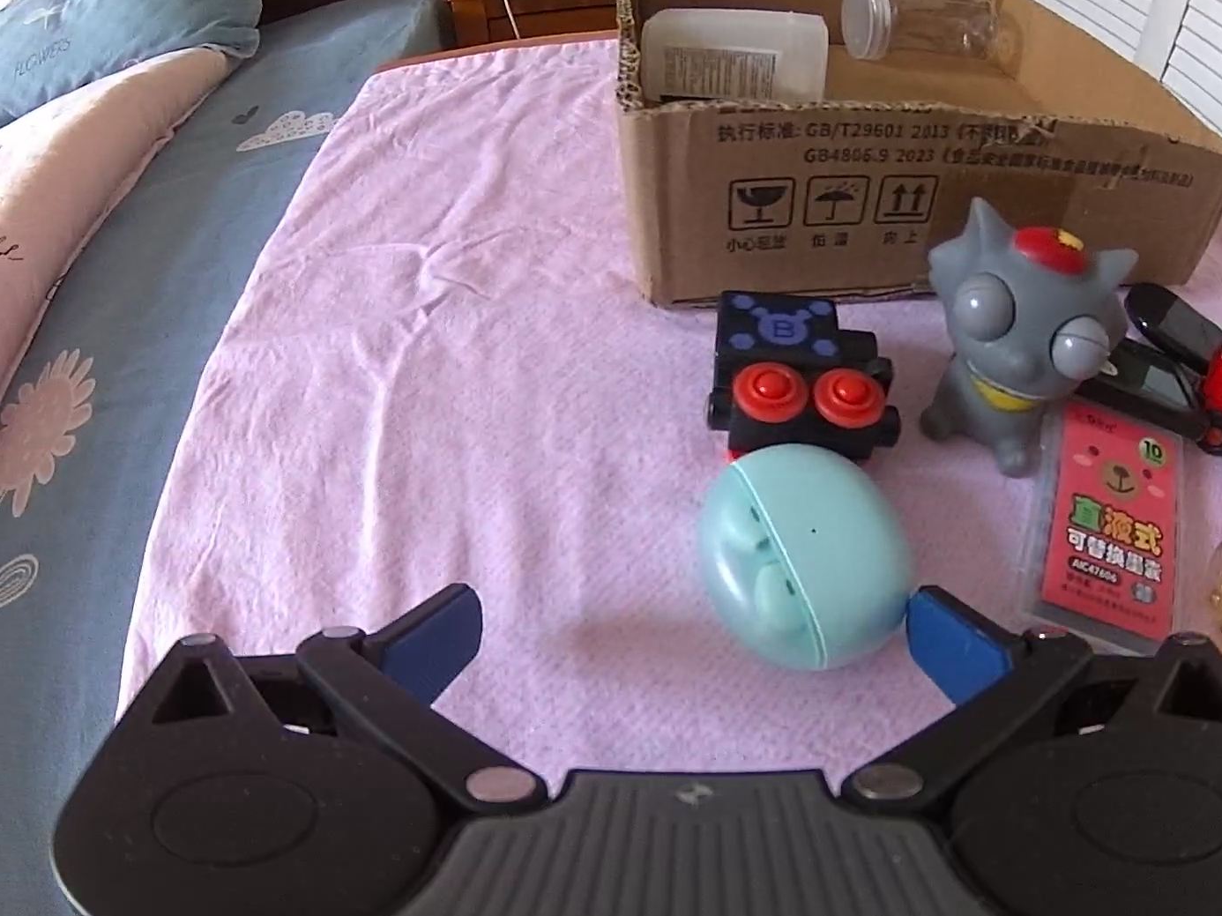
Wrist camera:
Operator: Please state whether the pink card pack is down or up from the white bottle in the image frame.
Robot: down
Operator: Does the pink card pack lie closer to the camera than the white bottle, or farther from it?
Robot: closer
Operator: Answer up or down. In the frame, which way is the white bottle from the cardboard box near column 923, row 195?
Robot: up
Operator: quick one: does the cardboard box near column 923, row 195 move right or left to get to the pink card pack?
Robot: right
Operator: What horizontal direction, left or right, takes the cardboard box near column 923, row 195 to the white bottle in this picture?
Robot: left
